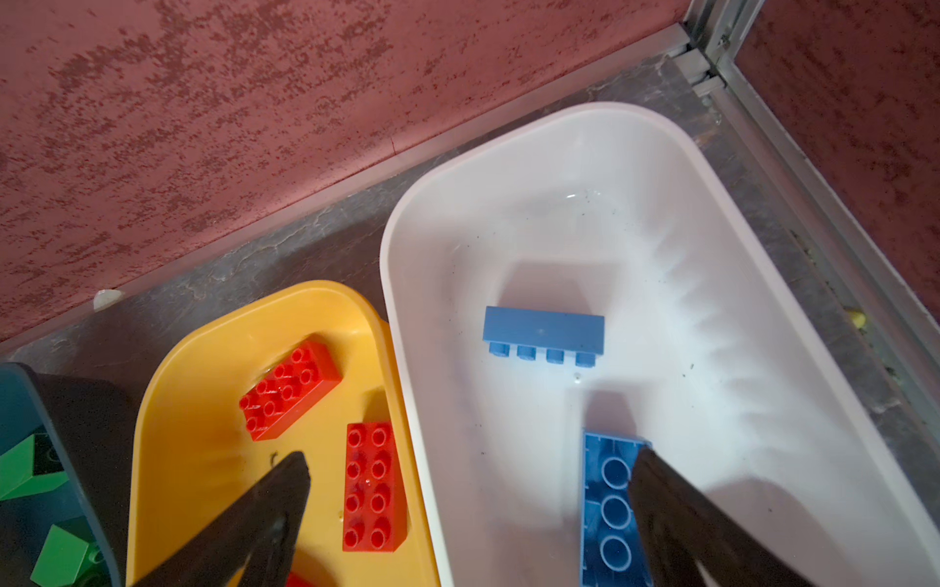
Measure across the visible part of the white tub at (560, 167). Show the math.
Actual size ≈ 16.4 cm
Edges: (408, 415), (817, 334)
Size in the image = √((817 − 408)² + (415 − 334)²) = 417 px
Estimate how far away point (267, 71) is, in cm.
21.1
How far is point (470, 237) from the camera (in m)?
0.232
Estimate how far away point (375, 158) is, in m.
0.306
